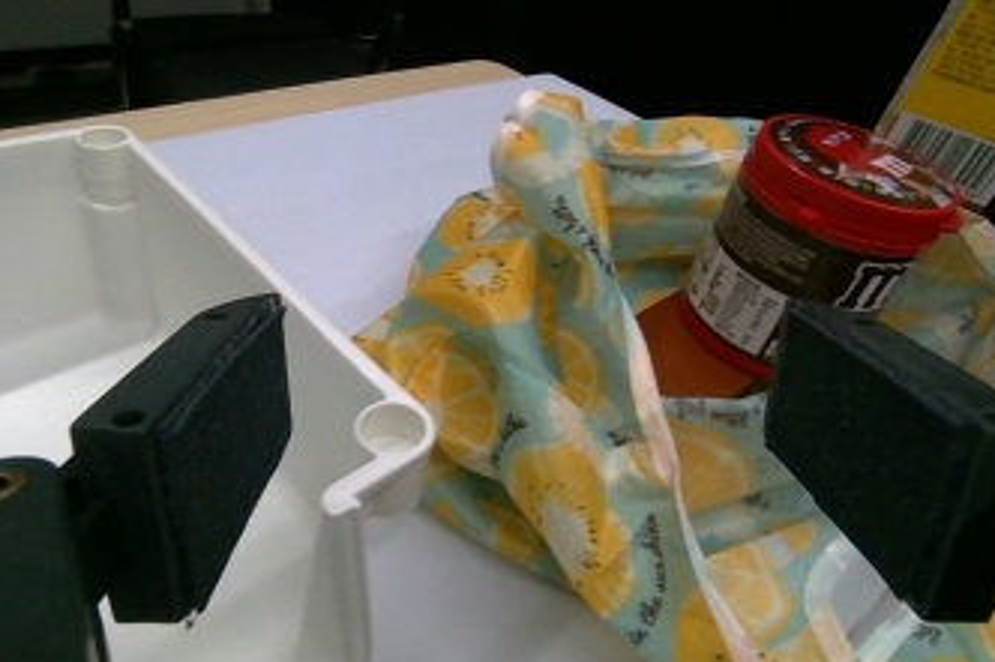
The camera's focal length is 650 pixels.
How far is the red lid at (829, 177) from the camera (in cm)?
19.5
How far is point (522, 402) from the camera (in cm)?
18.7
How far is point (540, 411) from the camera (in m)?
0.18
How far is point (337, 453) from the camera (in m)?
0.19
